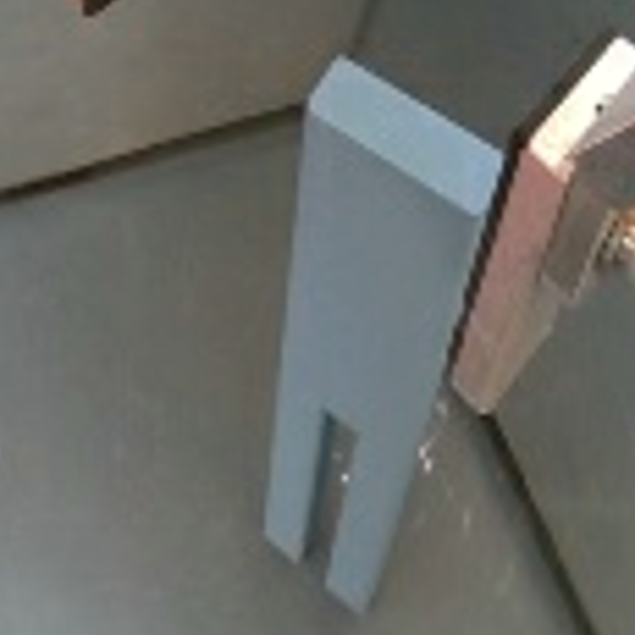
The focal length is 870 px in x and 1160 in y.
Depth to the spot at pixel (472, 256), please. Give it in centimeters.
17.9cm

distance from camera to the spot at pixel (328, 196)? Give it in centimeters.
19.2cm

Where along the depth axis is the spot at pixel (361, 571), counting from the camera? Give it in centimeters.
27.2cm

Compute the depth of the spot at pixel (80, 96) in camera coordinates. Give it in centimeters.
35.0cm

